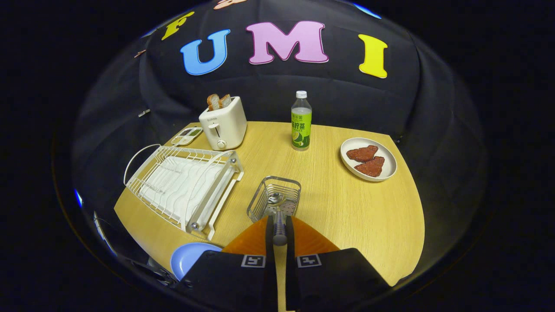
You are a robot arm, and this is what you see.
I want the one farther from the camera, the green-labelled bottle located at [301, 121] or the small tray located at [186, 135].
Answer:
small tray
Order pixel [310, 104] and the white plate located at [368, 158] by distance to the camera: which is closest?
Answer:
white plate located at [368, 158]
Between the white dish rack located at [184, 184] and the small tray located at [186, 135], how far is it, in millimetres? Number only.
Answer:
362
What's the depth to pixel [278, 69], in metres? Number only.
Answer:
0.49
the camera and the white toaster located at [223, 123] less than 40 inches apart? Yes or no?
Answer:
Yes.
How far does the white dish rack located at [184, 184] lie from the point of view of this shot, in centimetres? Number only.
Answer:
35
